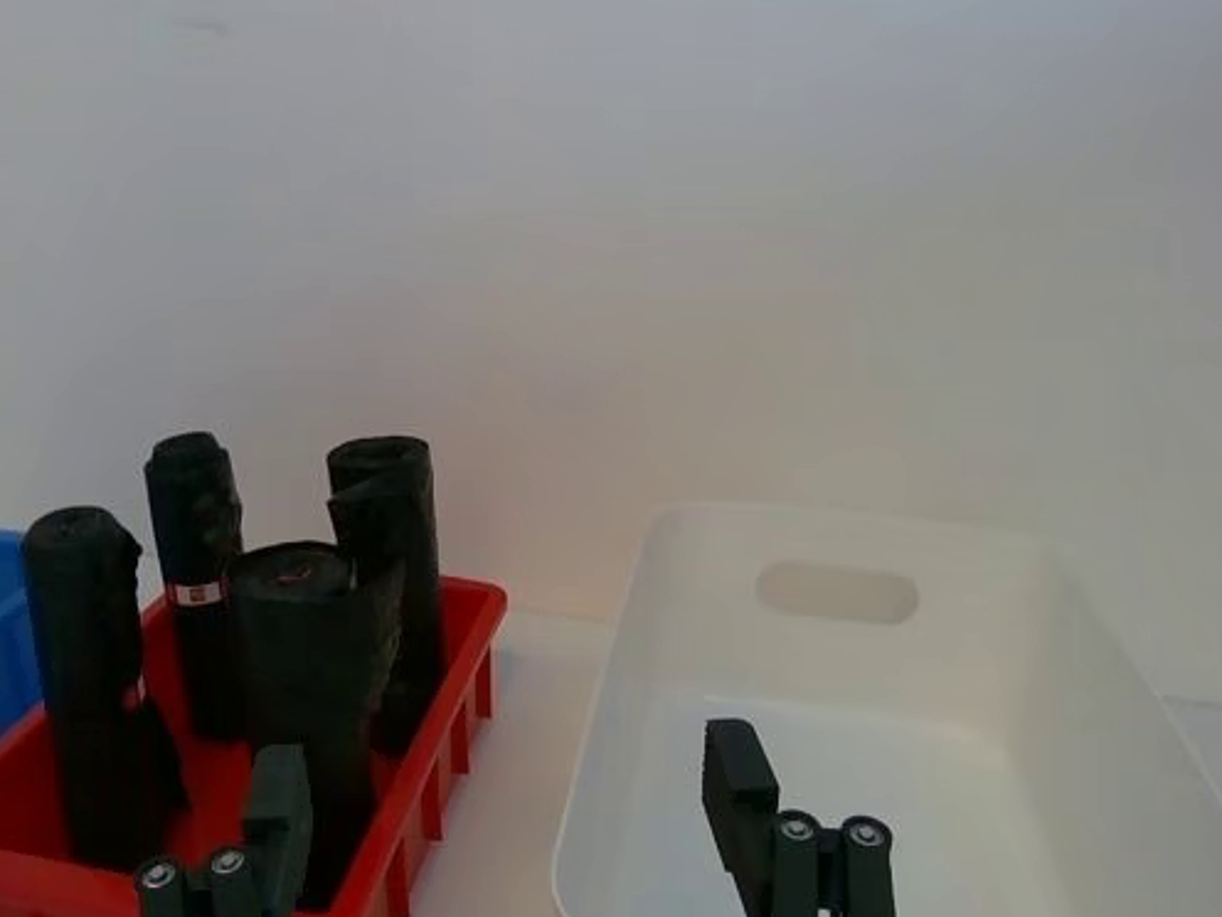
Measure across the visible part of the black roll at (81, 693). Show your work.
Actual size ≈ 3.7 cm
Edge pixels: (44, 700), (141, 682)
Size in the image = √((141 - 44)² + (700 - 682)²) = 99 px
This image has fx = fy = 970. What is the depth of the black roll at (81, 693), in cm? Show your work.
Depth = focal length · actual size / size in the image = 970 · 3.7 / 99 = 36.3 cm
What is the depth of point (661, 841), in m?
0.430
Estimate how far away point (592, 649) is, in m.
0.588
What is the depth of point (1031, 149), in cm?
45.1
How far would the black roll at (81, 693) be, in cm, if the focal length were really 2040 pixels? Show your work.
Depth = focal length · actual size / size in the image = 2040 · 3.7 / 99 = 76.2 cm
